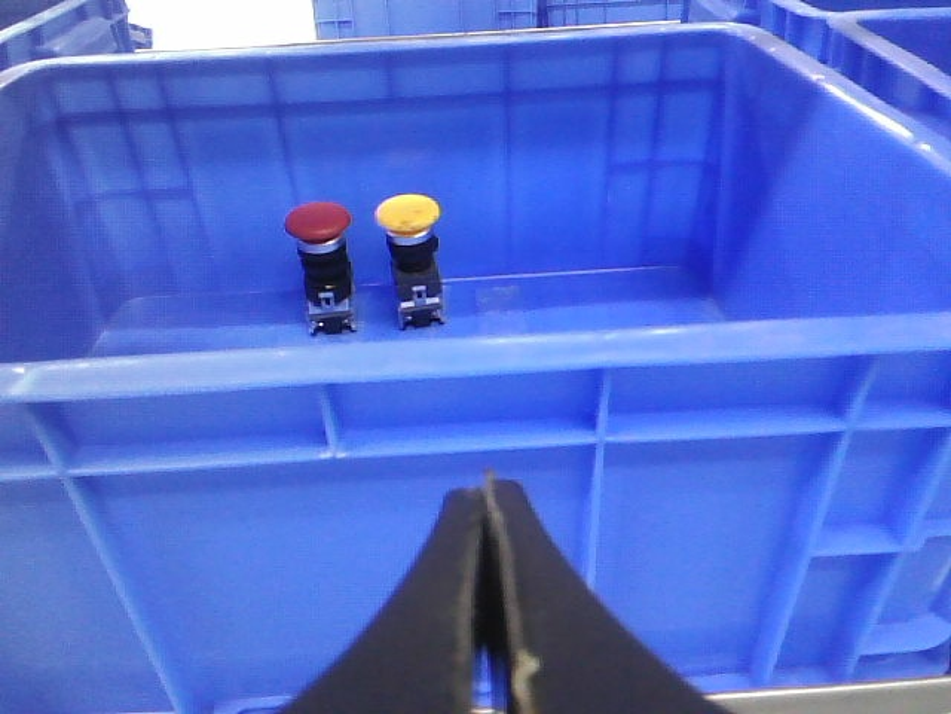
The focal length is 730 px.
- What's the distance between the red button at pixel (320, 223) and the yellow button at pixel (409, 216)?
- Roughly 53 mm in a straight line.
